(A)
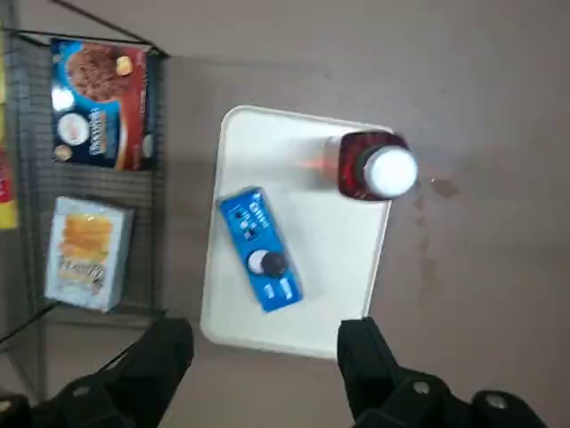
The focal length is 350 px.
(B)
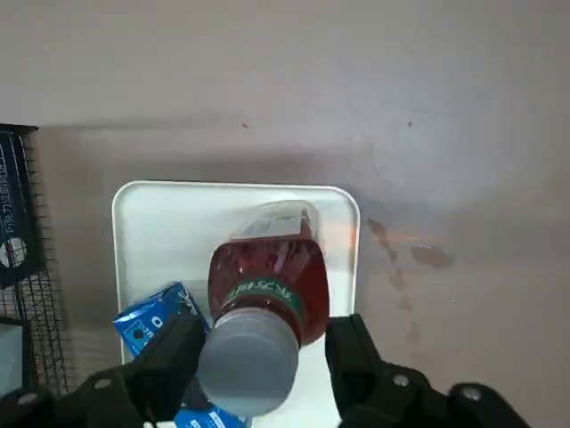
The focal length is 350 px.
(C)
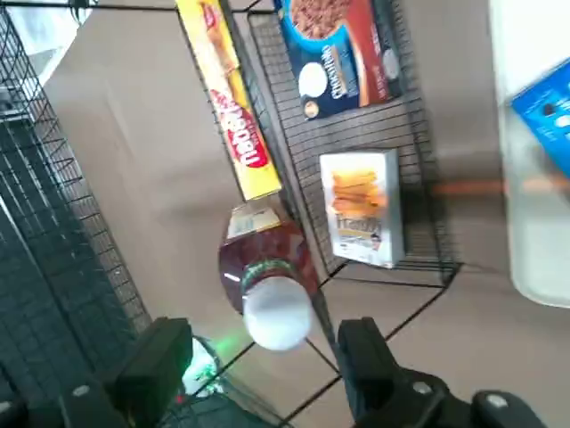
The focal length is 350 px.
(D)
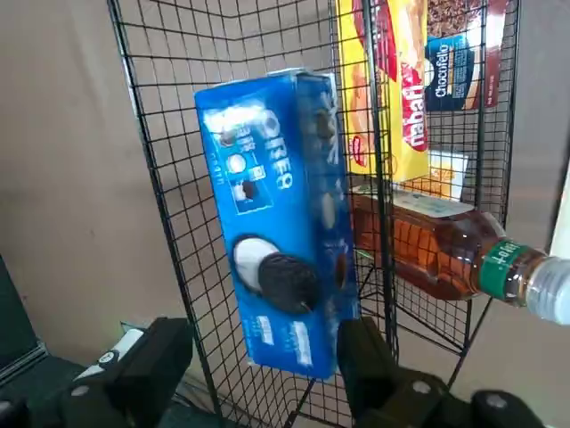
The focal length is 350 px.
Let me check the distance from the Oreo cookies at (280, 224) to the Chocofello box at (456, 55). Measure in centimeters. The distance from the Oreo cookies at (280, 224) to the Chocofello box at (456, 55) is 36.3 centimetres.
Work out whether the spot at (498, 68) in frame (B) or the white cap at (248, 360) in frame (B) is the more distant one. For the spot at (498, 68) in frame (B) versus the white cap at (248, 360) in frame (B), the deeper object is the spot at (498, 68) in frame (B).
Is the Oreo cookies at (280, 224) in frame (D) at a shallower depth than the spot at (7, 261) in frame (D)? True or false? true
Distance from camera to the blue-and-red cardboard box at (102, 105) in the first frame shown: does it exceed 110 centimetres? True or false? false
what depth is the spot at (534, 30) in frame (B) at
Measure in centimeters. The distance from the camera to the spot at (534, 30) in frame (B) is 32.7 centimetres.
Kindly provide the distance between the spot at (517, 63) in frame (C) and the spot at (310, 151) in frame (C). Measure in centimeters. distance from the spot at (517, 63) in frame (C) to the spot at (310, 151) in frame (C) is roughly 28.5 centimetres
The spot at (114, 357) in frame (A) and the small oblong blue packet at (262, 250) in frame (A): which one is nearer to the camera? Of the spot at (114, 357) in frame (A) and the small oblong blue packet at (262, 250) in frame (A), the shallower in depth is the small oblong blue packet at (262, 250) in frame (A).
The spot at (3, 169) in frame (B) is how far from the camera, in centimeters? The z-distance from the camera to the spot at (3, 169) in frame (B) is 34.2 centimetres.
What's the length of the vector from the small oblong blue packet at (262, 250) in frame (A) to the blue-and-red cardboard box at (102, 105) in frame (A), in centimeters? distance from the small oblong blue packet at (262, 250) in frame (A) to the blue-and-red cardboard box at (102, 105) in frame (A) is roughly 28.4 centimetres
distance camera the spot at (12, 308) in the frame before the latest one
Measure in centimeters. The spot at (12, 308) in the frame before the latest one has a depth from the camera of 140.8 centimetres.
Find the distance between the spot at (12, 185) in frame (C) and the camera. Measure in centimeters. Seen from the camera, the spot at (12, 185) in frame (C) lies at a depth of 140.8 centimetres.
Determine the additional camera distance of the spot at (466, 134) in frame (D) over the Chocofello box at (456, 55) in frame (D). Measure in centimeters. The camera's distance to the spot at (466, 134) in frame (D) is greater than its distance to the Chocofello box at (456, 55) in frame (D) by 7.5 centimetres.
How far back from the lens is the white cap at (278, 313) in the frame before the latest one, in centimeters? Looking through the camera, the white cap at (278, 313) in the frame before the latest one is about 19.8 centimetres away.
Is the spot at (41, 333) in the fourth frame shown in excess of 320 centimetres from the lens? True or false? false
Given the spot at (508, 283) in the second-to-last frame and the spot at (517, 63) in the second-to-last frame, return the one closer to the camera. Measured from the camera, the closer of the spot at (508, 283) in the second-to-last frame and the spot at (517, 63) in the second-to-last frame is the spot at (517, 63) in the second-to-last frame.
